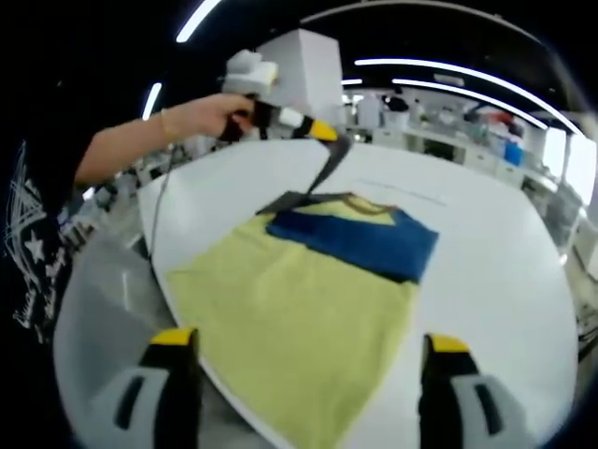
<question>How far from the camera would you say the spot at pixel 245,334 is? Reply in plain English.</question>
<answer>Close to 211 mm.</answer>
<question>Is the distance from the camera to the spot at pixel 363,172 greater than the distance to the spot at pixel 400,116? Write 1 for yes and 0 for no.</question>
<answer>0</answer>
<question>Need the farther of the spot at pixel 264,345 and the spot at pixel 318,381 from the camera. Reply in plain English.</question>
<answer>I'd go with the spot at pixel 264,345.</answer>
